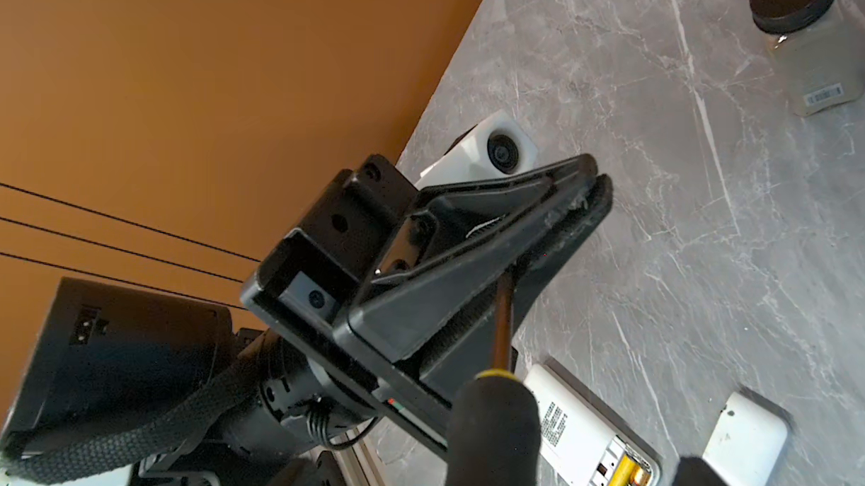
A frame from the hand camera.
If the image's left-right axis were kept as is, which side of the jar near (814, 39) would the yellow battery near (625, 469) be on: left or right?
=> Left.
Splitting the image with a vertical line between the jar near (814, 39) and the yellow battery near (625, 469), is the jar near (814, 39) in the right or left part?
=> Right.
Pulling a blind down over this picture from the top, which disappears first: the yellow battery near (625, 469) or the jar near (814, 39)?
=> The jar.
